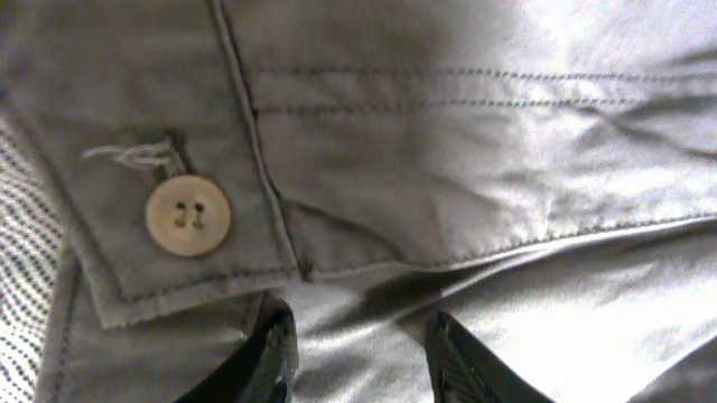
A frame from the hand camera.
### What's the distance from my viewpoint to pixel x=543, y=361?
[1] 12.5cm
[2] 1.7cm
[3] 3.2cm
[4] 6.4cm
[1]

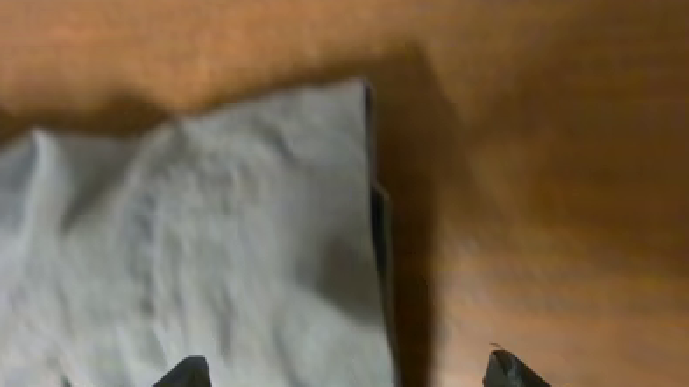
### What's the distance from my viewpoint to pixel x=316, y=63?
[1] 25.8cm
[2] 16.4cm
[2]

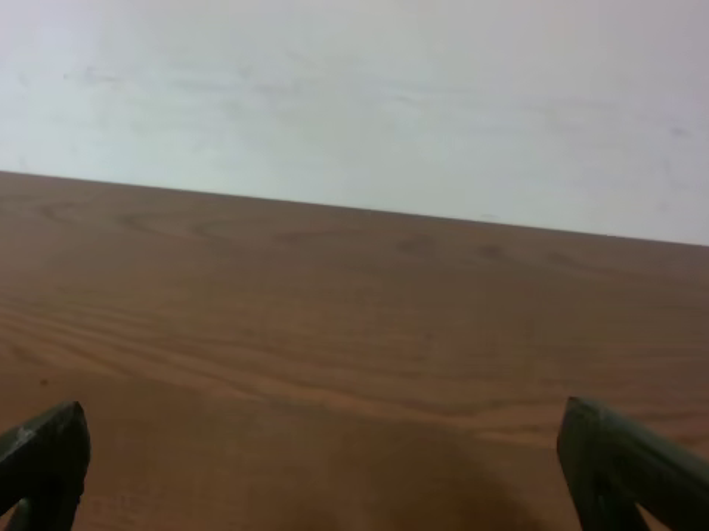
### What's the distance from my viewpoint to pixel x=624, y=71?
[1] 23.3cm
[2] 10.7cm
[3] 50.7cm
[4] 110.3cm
[3]

